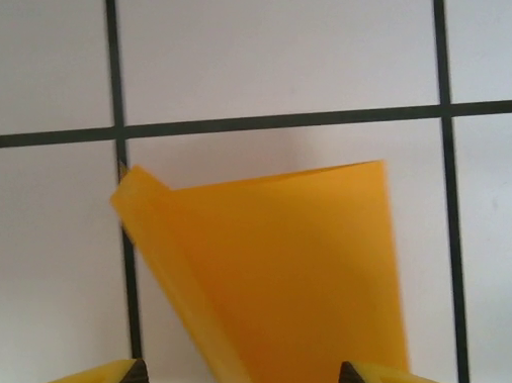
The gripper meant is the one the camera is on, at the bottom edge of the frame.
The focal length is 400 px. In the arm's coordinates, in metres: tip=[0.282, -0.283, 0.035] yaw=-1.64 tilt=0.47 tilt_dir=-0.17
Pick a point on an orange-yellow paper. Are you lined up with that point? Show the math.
Orange-yellow paper: pixel (274, 266)
Going straight down, the gripper lands at: (238, 346)
Offset right in the image ≈ 0.010 m
Offset up in the image ≈ 0.024 m
Image right, in the arm's axes = (cos(yaw), sin(yaw)) = (cos(-1.64), sin(-1.64)) = (-0.069, -0.998)
Image up, in the arm's axes = (-sin(yaw), cos(yaw)) = (0.998, -0.069)
Move = offset right * image right + offset up * image up = 0.010 * (-0.069, -0.998) + 0.024 * (0.998, -0.069) = (0.023, -0.012) m
Goal = tip + move = (0.282, -0.283) + (0.023, -0.012) = (0.305, -0.295) m
Length of the move = sqrt(0.023^2 + (-0.012)^2) = 0.026 m
Lined up (within 0.02 m)? 0.026 >= 0.02, so no
